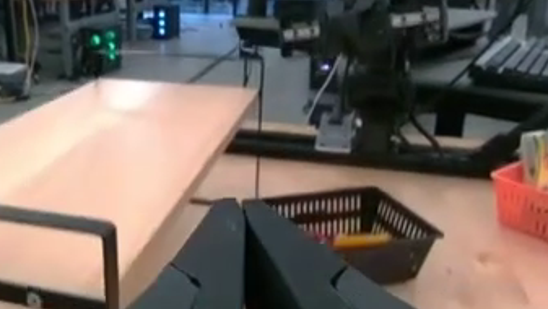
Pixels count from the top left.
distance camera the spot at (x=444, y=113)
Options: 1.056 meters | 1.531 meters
1.056 meters
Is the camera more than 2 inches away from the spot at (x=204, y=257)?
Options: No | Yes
Yes
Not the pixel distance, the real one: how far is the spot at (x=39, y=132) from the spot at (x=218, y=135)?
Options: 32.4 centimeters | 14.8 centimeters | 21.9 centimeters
14.8 centimeters
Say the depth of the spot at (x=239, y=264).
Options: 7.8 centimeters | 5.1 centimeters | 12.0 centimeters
7.8 centimeters
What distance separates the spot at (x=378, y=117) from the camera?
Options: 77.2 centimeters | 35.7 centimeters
77.2 centimeters
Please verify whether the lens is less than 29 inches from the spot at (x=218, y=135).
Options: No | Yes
Yes
